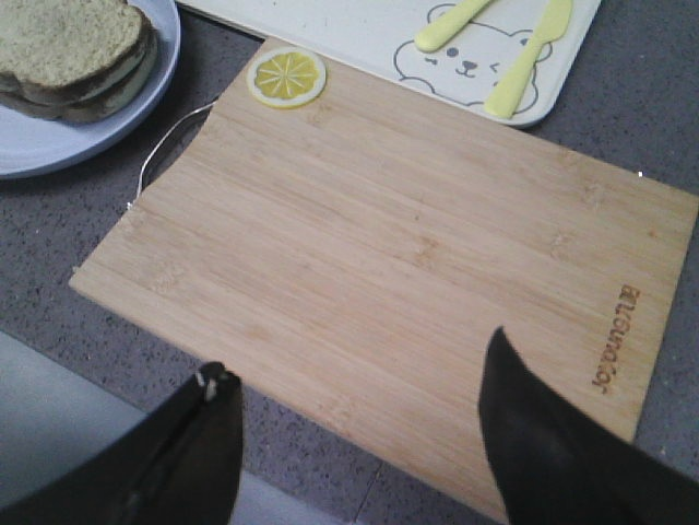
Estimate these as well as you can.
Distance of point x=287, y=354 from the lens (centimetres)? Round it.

around 31 centimetres

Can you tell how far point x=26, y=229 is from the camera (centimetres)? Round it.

around 37 centimetres

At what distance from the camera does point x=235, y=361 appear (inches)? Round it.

around 12 inches

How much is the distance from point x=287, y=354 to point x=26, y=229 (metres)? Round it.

around 0.20 metres

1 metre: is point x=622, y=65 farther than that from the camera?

no

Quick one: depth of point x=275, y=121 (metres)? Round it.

around 0.38 metres

